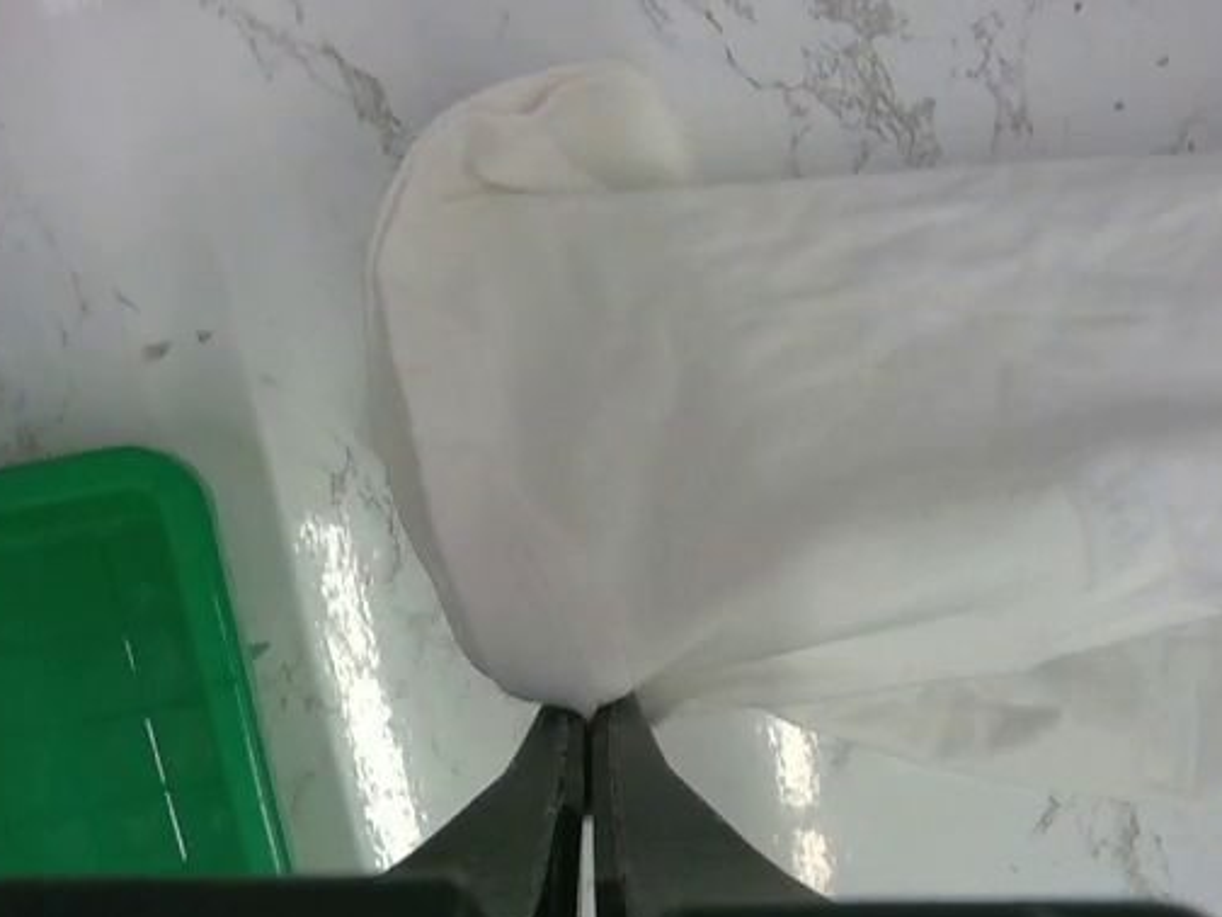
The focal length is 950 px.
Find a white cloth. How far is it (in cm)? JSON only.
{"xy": [660, 459], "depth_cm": 26.9}
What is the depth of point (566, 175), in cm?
29.4
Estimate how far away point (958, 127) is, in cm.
32.6
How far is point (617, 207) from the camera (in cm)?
29.3
